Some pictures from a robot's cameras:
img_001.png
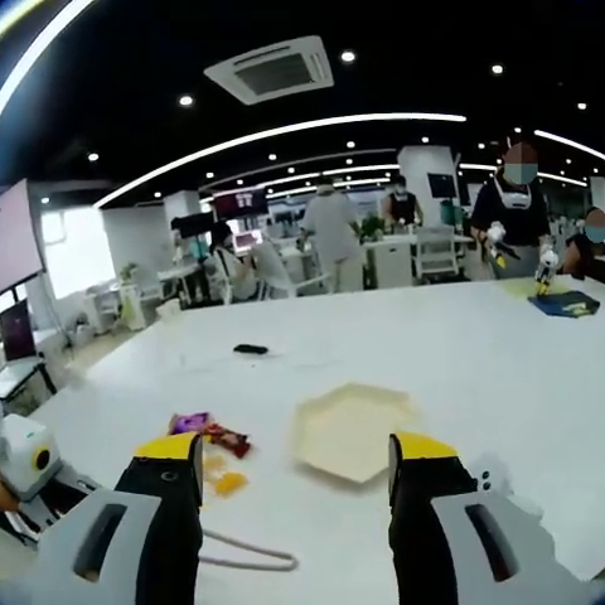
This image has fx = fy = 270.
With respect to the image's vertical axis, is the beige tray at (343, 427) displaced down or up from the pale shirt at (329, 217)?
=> Down
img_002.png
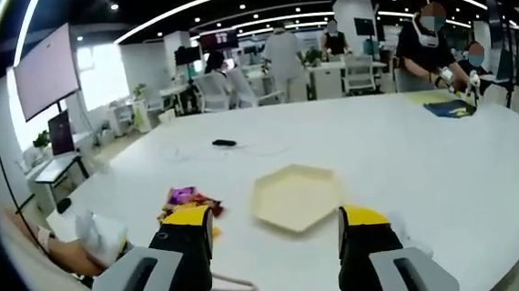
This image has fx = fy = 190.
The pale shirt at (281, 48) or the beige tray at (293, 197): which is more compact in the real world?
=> The beige tray
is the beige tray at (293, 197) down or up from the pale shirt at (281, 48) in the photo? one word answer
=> Down
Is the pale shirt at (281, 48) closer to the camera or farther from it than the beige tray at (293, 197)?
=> Farther
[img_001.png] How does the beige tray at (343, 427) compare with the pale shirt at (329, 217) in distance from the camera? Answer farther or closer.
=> Closer
